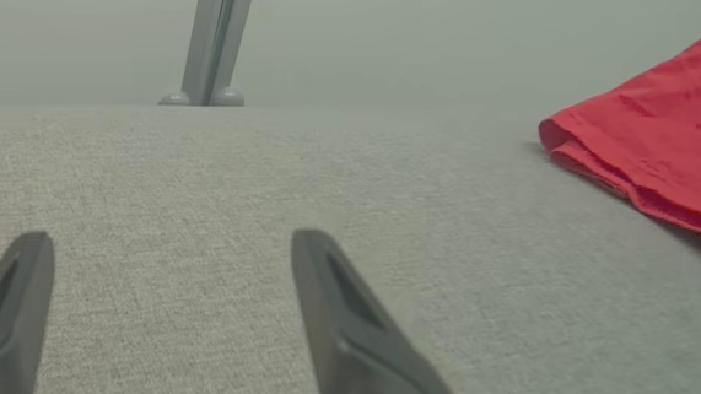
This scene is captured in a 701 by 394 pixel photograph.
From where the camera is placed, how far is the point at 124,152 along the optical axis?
282 millimetres

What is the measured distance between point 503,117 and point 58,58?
41.5 cm

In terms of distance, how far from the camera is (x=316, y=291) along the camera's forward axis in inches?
3.62

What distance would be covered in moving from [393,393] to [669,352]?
0.234m

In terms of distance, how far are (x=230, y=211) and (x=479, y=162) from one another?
182 millimetres

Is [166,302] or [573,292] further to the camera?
[573,292]

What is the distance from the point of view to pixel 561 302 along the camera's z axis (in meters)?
0.280

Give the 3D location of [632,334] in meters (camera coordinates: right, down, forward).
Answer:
(0.108, 0.054, 0.277)

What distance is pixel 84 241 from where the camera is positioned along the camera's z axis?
214 millimetres

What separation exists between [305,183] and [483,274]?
87mm

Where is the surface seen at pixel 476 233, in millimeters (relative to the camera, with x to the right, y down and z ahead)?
(56, 17, 308)

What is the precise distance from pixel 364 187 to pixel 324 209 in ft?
0.119

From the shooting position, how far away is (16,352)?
75mm

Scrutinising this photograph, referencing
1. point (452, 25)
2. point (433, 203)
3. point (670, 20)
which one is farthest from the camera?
point (670, 20)

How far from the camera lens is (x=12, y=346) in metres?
0.075

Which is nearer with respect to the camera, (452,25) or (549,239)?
(549,239)

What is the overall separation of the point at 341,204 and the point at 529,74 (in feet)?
2.472

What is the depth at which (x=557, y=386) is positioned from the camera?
23.6cm

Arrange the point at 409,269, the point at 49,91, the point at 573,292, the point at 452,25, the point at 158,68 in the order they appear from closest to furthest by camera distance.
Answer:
1. the point at 409,269
2. the point at 573,292
3. the point at 49,91
4. the point at 158,68
5. the point at 452,25

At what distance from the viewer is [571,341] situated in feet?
0.853

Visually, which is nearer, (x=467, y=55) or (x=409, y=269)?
(x=409, y=269)

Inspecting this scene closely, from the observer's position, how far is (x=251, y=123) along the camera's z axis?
0.358 m

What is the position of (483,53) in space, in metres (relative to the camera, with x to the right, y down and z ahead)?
(0.176, -0.197, 0.903)
